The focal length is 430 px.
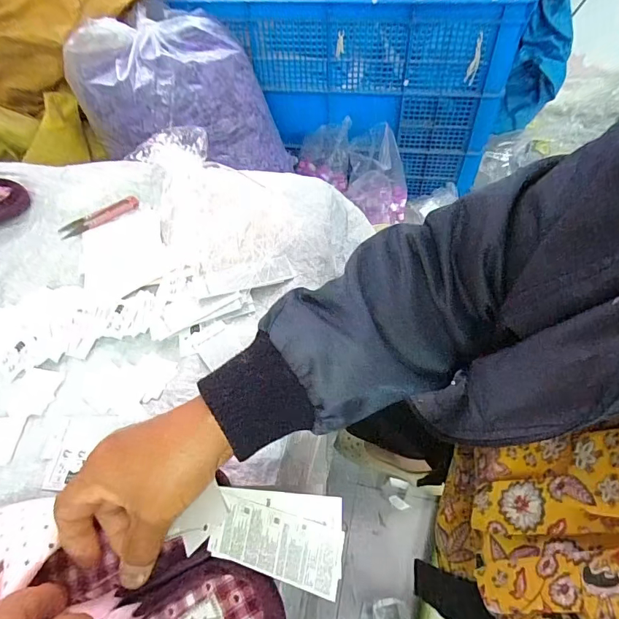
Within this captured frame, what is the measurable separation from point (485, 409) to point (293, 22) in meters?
1.01

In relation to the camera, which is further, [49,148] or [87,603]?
[49,148]

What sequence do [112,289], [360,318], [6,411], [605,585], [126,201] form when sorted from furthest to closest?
[126,201], [112,289], [6,411], [360,318], [605,585]

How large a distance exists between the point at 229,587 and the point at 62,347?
292 mm

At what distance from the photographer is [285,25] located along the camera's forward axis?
972 mm

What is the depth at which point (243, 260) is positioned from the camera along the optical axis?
0.48 m

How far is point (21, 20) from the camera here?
902 millimetres

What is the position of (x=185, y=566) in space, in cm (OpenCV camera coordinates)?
(-8.5, 17.5, 29.2)

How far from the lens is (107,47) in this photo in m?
0.85

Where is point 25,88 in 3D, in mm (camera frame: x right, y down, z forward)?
(-717, -557, 1078)

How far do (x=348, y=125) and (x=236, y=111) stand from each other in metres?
0.34

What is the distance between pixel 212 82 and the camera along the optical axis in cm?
91.3

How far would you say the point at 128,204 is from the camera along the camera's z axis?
0.56 meters

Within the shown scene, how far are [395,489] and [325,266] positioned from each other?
1.769 ft

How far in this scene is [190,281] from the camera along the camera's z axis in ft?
1.53

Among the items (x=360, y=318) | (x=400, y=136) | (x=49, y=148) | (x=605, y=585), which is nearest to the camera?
(x=605, y=585)

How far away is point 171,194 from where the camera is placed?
0.53 meters

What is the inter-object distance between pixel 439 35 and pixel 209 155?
2.009 ft

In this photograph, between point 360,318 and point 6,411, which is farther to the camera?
point 6,411

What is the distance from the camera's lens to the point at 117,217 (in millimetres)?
553

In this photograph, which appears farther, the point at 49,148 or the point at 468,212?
the point at 49,148

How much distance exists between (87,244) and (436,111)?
0.98 metres

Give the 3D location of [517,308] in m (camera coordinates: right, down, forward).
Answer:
(0.120, -0.001, 0.246)
